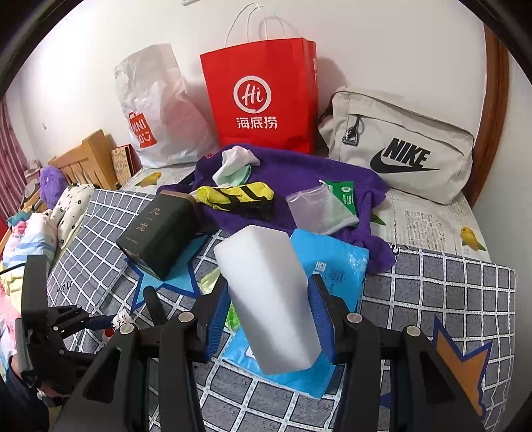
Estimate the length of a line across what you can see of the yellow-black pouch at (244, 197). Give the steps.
Actual size ≈ 11.9 cm
Opposite edges: (195, 195), (274, 199)
Size in pixels = sqrt((274 - 195)^2 + (199 - 195)^2) = 79 px
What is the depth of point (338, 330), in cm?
6.6
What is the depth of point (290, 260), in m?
0.123
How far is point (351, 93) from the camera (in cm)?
31.5
